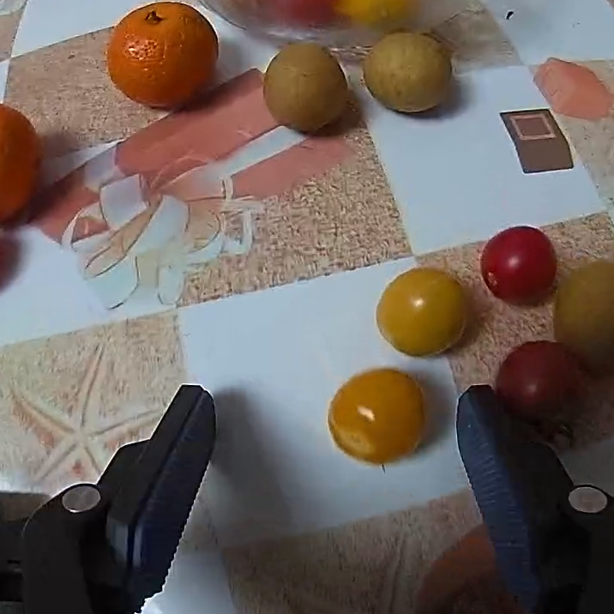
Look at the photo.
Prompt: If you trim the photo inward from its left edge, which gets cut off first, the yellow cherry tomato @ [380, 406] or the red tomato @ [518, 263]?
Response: The yellow cherry tomato.

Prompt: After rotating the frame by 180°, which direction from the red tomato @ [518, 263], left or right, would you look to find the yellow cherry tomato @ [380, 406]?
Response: Right.

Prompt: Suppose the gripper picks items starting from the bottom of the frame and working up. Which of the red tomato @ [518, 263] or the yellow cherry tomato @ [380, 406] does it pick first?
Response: The yellow cherry tomato.

